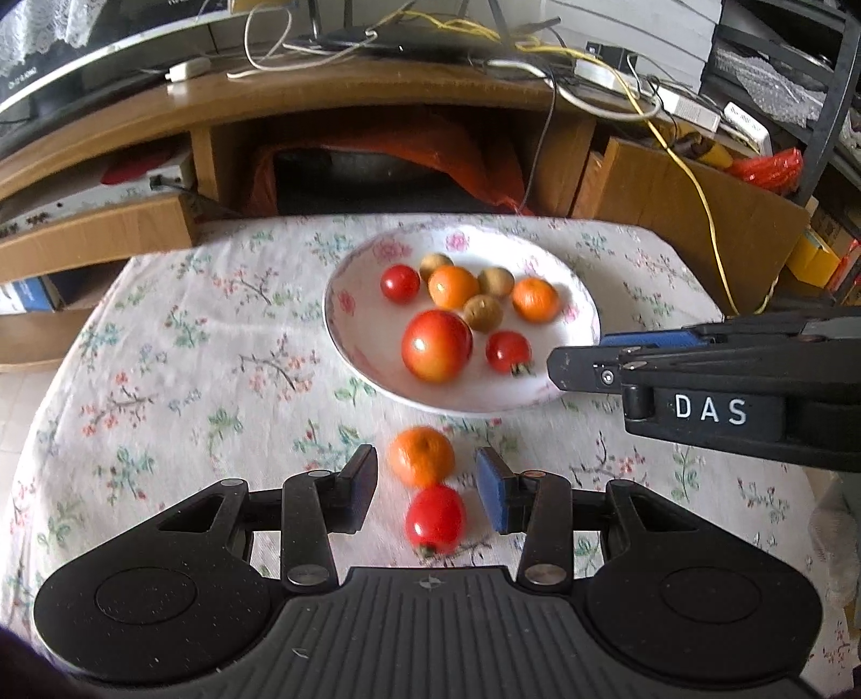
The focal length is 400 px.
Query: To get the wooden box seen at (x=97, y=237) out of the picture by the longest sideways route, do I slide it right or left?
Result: right
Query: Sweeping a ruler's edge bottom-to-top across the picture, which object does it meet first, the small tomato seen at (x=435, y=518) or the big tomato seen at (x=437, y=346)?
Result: the small tomato
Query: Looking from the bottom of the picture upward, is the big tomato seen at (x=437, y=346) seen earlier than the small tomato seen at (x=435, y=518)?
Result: no
